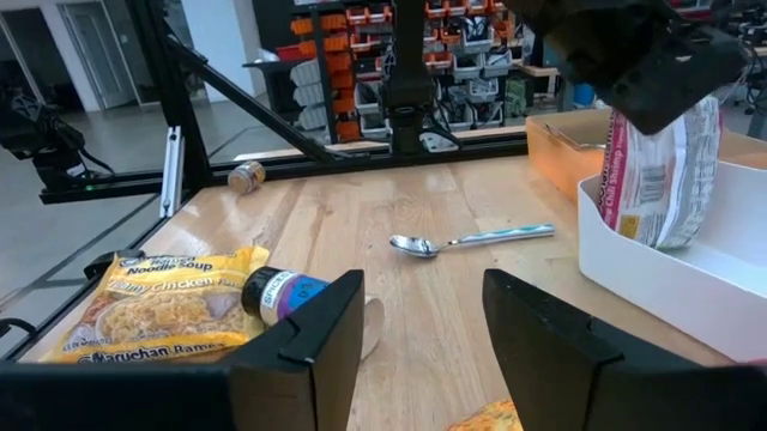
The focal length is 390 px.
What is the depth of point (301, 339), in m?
0.07
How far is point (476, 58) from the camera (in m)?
2.04
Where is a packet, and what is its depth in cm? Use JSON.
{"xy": [659, 169], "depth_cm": 30.3}
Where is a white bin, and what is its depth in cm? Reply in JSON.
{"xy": [671, 275], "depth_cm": 26.4}
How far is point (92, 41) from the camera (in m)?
4.77
